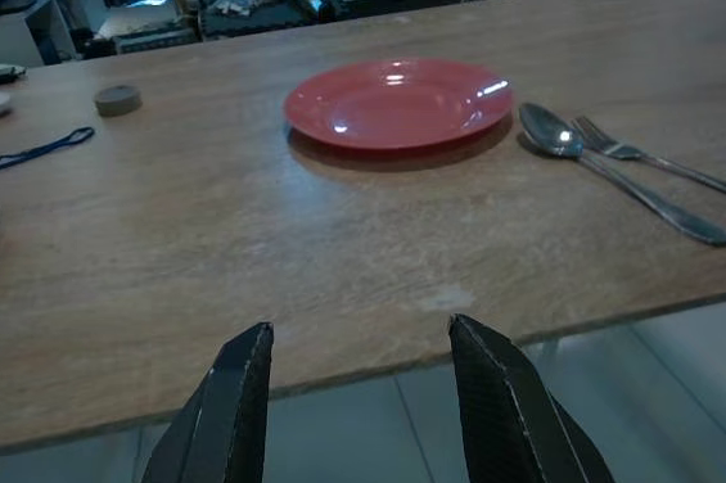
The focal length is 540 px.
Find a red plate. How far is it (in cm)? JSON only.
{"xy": [411, 102], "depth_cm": 49.7}
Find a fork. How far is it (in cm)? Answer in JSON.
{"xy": [596, 140], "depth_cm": 41.1}
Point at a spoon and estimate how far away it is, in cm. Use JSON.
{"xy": [549, 131], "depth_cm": 40.9}
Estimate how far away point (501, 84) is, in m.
0.48
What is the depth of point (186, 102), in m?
0.58
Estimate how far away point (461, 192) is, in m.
0.38
